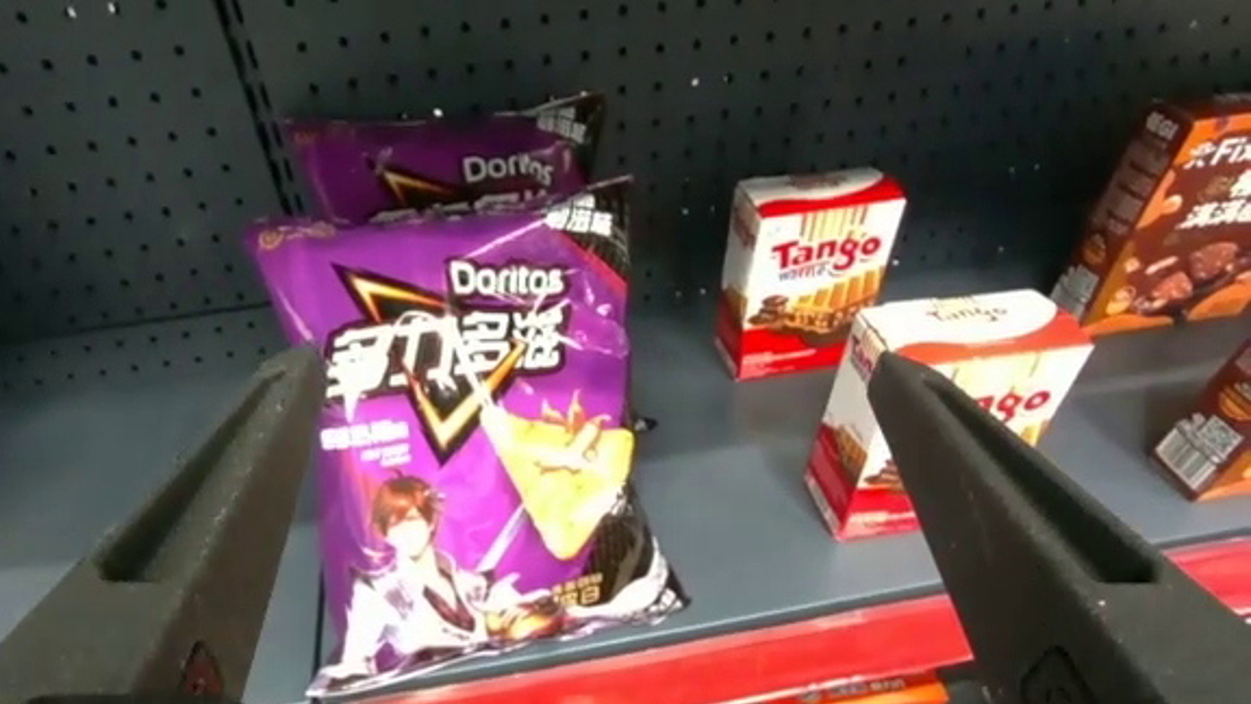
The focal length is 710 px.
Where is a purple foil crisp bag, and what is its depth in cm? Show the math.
Pixel: (491, 552)
Endpoints: (438, 216), (497, 651)
Size in the image = sqrt((497 - 438)**2 + (651 - 216)**2) = 439 px
True size ~ 21.8 cm
Depth = focal length * true size / size in the image = 710 * 21.8 / 439 = 35.3 cm
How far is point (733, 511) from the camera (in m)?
0.444
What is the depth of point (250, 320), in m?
0.545
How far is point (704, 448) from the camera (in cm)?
48.3
